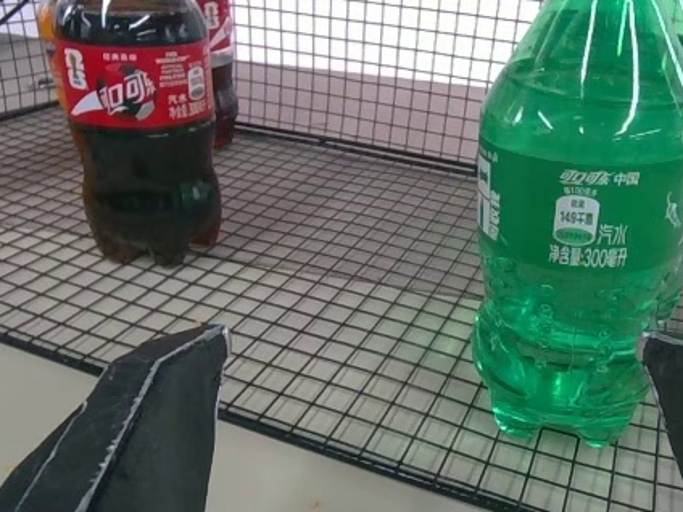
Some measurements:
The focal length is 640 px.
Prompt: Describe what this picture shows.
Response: Bottles of soft drink, including a green one on the right and dark ones with red labels on the left, stand on a black wire mesh shelf in front of two dark gripper fingers.

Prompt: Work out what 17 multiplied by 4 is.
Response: 68

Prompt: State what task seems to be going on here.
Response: A gripper seems to be reaching toward drinks on a wire rack, perhaps to pick one up or after placing one.

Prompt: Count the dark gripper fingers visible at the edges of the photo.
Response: Two

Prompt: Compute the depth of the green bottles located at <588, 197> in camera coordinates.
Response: 16.3 centimetres

